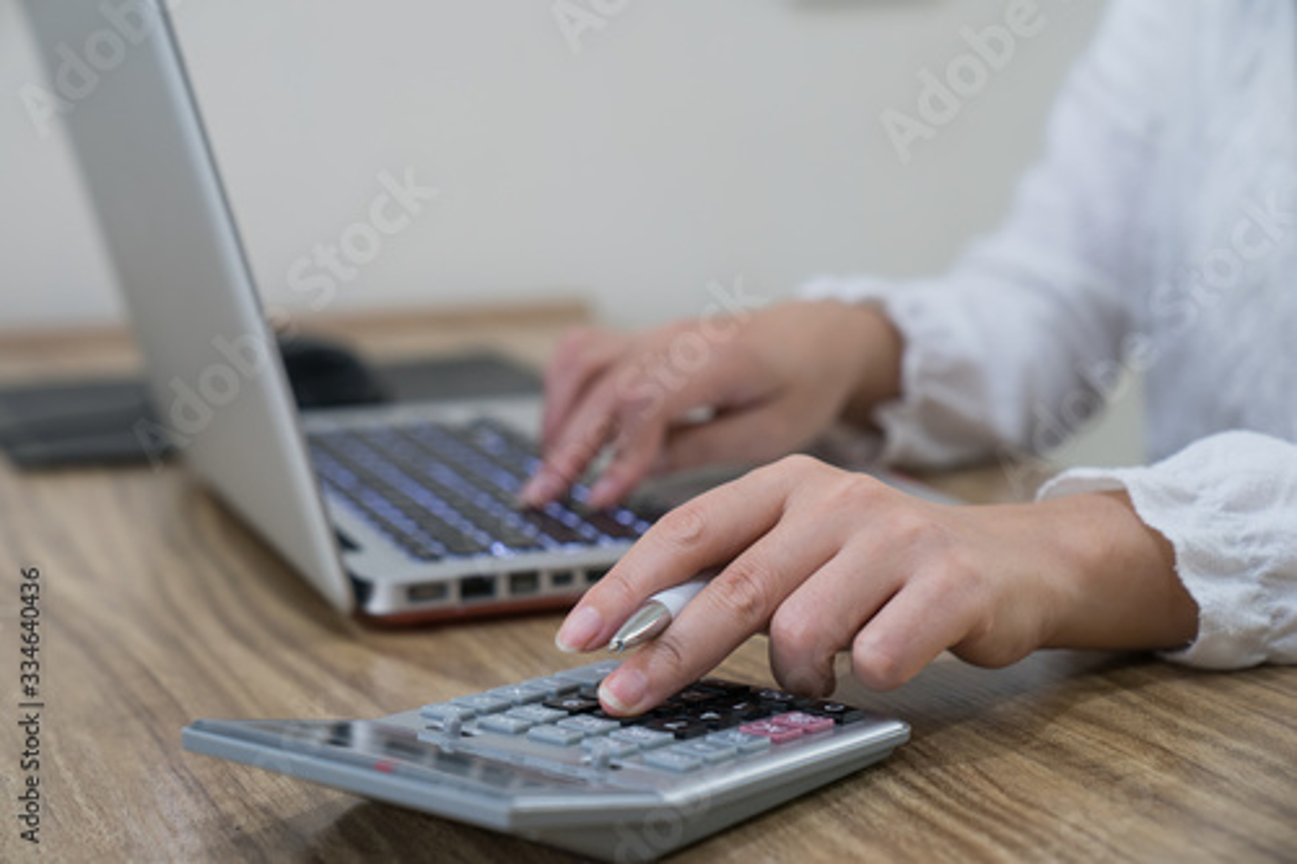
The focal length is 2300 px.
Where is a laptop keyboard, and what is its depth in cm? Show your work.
Position in the image: (457, 491)
Endpoints: (312, 457), (642, 533)
Span in pixels = √((642 − 312)² + (533 − 457)²) = 339 px
Physical span ≈ 12.1 cm
Depth = focal length × physical span ÷ span in pixels = 2300 × 12.1 ÷ 339 = 82.1 cm
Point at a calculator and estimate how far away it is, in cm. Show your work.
Position in the image: (574, 761)
Endpoints: (185, 745), (885, 756)
Span in pixels = √((885 − 185)² + (756 − 745)²) = 700 px
Physical span ≈ 16.9 cm
Depth = focal length × physical span ÷ span in pixels = 2300 × 16.9 ÷ 700 = 55.5 cm
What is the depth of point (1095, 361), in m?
1.004
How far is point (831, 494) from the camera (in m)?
0.619
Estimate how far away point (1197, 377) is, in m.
0.936
